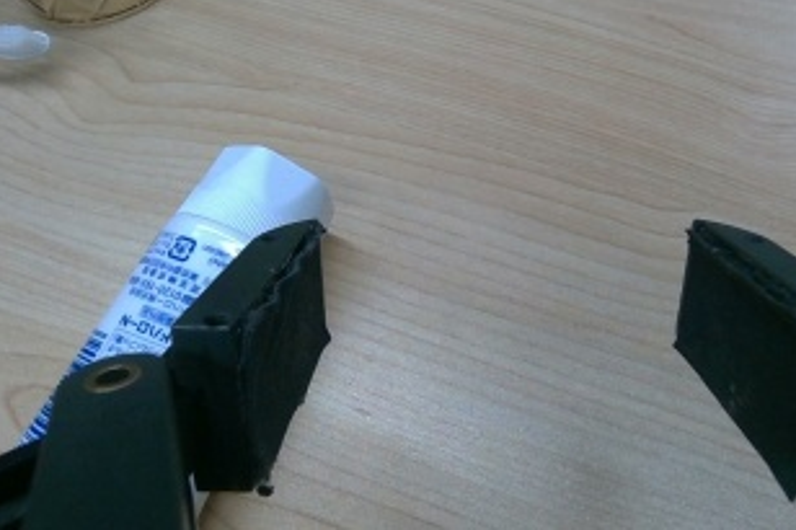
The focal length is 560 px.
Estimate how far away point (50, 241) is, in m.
0.185
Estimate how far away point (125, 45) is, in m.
0.241
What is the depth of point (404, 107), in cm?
21.3
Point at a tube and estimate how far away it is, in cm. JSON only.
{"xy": [254, 195], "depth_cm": 14.6}
